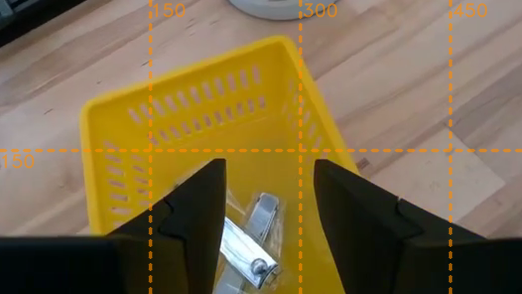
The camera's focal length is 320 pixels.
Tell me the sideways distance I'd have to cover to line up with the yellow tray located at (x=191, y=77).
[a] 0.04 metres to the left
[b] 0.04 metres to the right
a

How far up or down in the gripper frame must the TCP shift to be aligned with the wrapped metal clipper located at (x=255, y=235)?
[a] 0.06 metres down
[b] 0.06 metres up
a

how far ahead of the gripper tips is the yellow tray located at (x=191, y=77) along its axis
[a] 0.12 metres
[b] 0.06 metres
b

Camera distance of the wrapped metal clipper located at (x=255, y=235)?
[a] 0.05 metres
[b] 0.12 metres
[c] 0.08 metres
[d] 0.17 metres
d

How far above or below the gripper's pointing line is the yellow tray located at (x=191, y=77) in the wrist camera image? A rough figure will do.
0.02 metres up.

